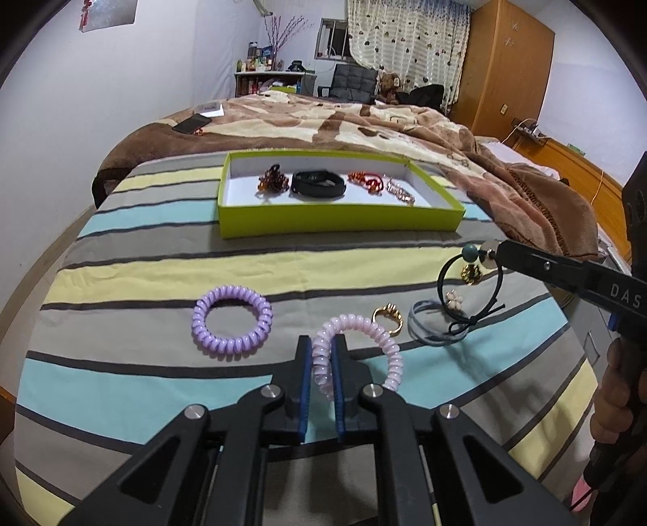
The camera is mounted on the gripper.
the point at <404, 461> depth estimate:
0.047 meters.
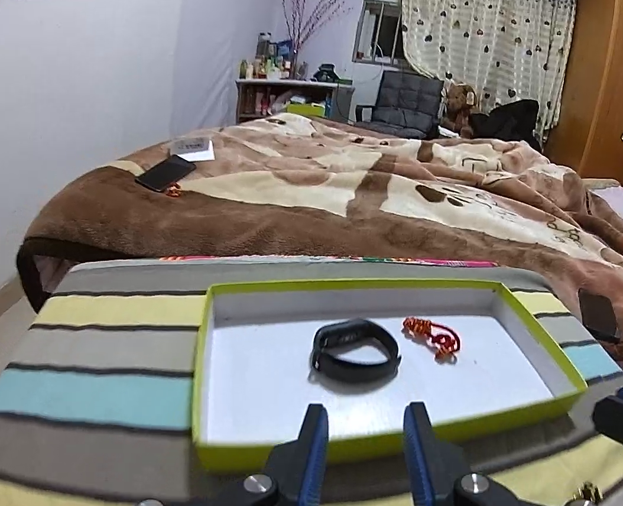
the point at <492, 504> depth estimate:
0.056 meters.
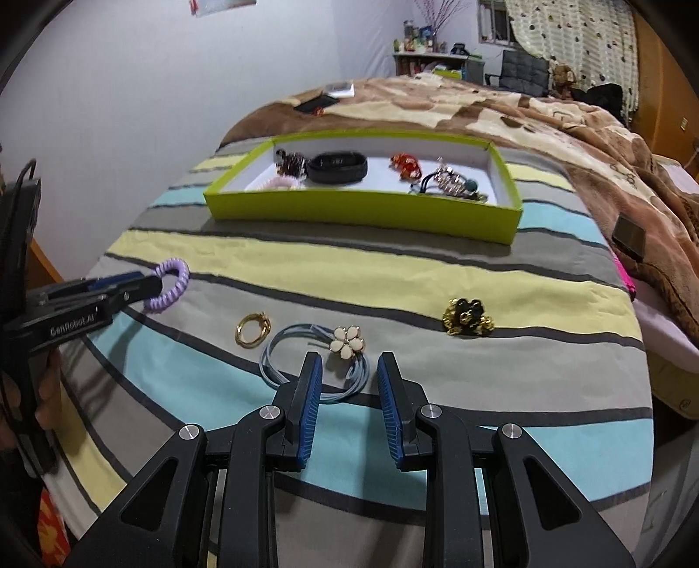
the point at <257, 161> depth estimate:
0.293 meters.
